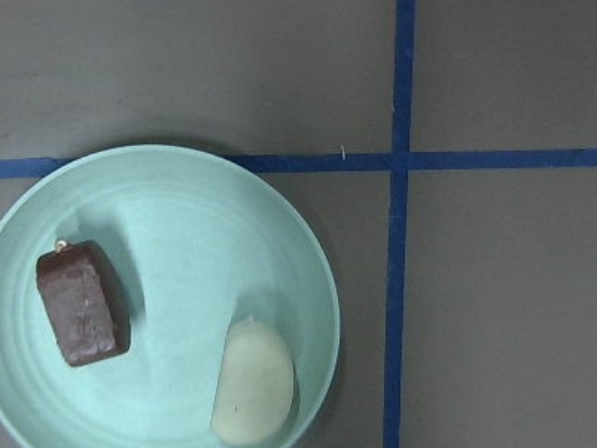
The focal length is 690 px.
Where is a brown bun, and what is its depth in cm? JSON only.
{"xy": [82, 304], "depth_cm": 34.8}
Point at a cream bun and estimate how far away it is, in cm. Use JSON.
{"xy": [252, 383], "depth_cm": 36.3}
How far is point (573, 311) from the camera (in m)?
0.401
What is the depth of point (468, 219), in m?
0.389
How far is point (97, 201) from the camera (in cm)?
37.7
